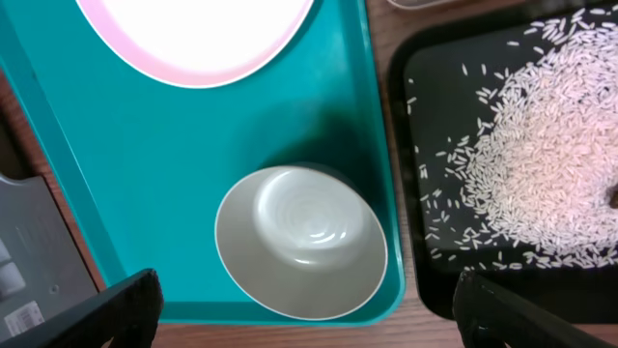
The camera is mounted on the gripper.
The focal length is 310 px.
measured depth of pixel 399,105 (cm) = 21
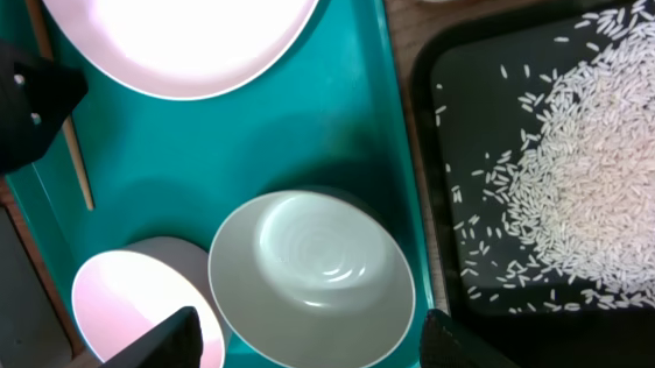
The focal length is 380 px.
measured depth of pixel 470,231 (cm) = 23
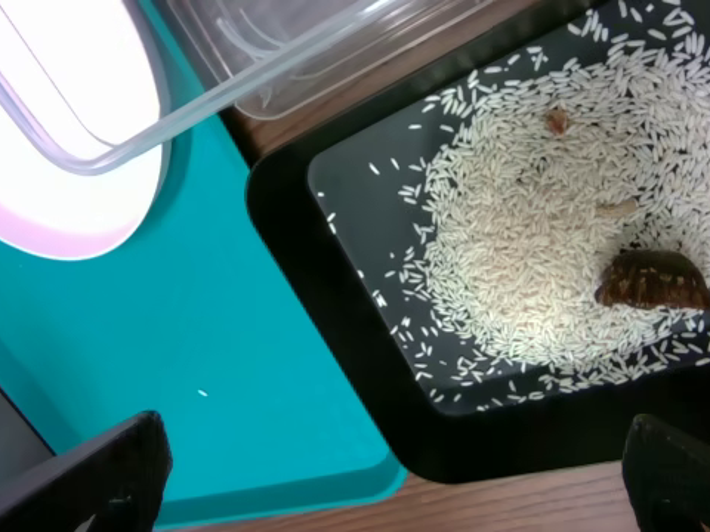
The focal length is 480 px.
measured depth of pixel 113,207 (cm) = 28
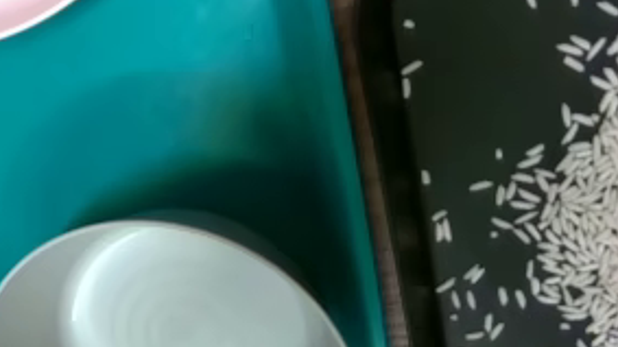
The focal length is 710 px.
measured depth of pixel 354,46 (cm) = 22
